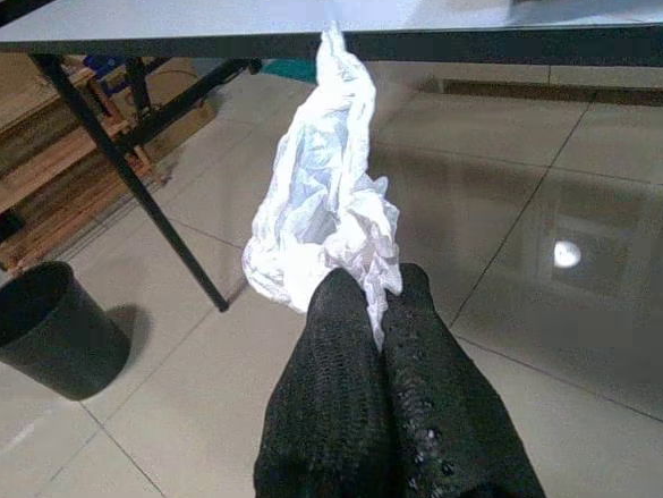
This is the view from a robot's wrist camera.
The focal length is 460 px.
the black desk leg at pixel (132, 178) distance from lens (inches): 33
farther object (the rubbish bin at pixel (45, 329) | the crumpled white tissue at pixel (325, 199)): rubbish bin
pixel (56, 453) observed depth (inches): 38
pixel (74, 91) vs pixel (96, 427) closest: pixel (74, 91)
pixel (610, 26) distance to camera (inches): 7
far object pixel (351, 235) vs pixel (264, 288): pixel (264, 288)
